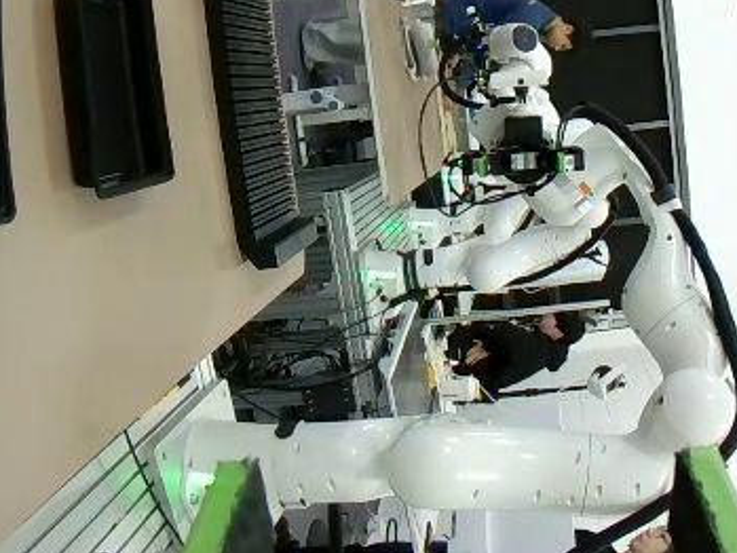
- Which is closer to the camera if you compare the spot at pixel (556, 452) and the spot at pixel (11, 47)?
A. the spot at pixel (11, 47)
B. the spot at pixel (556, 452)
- A
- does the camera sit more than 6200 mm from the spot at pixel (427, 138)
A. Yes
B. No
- B
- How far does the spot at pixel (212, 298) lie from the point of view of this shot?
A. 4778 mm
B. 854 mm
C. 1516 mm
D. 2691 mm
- B
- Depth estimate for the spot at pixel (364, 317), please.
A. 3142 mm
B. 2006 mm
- B
